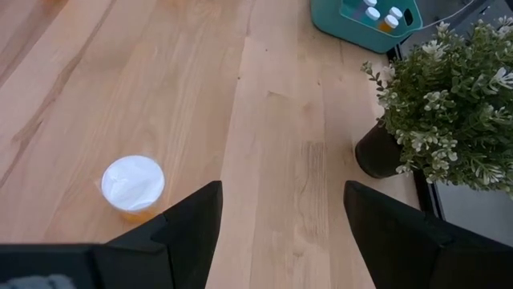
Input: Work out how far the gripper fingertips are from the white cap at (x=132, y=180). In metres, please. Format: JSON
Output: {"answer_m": 0.141}
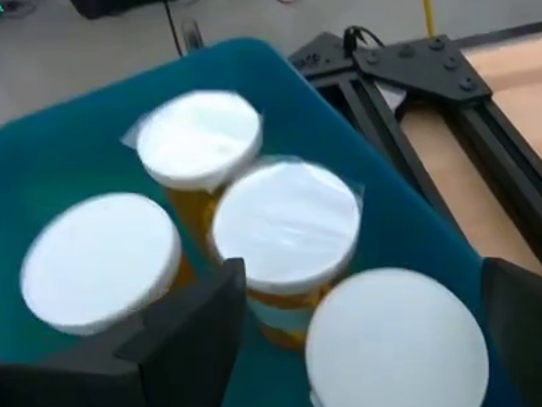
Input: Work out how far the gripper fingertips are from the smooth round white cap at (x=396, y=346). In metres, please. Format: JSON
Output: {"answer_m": 0.019}
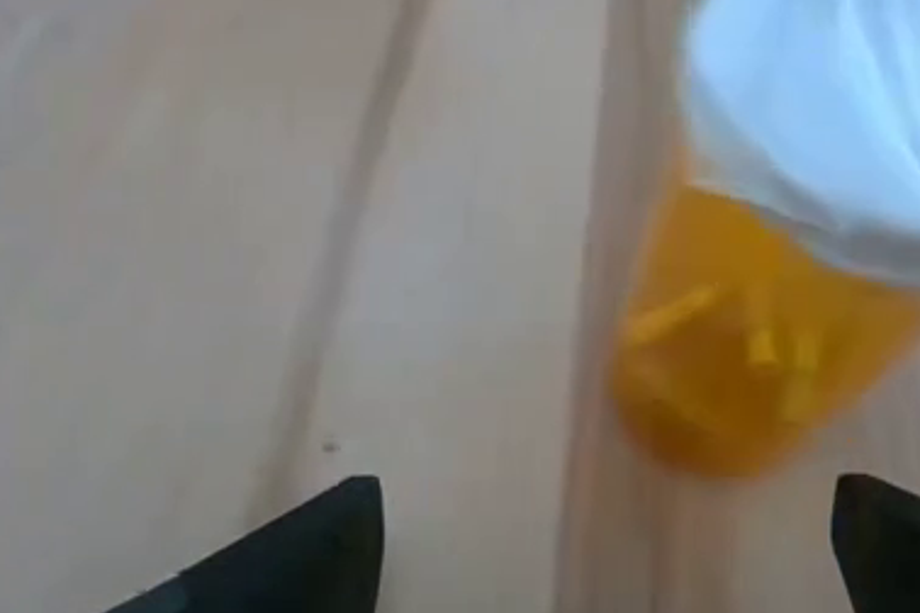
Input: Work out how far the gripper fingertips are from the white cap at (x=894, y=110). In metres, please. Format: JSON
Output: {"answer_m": 0.061}
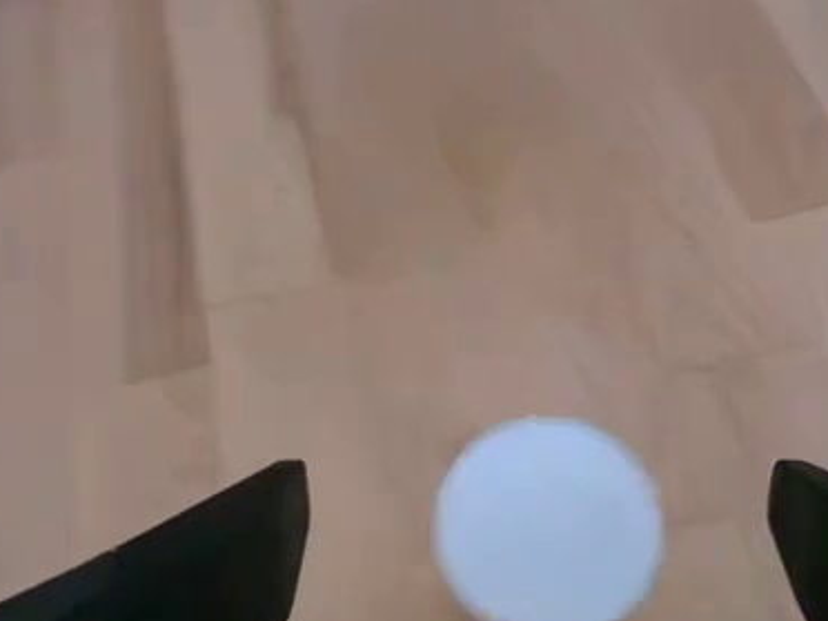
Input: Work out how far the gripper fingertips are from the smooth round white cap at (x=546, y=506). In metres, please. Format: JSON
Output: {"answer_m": 0.035}
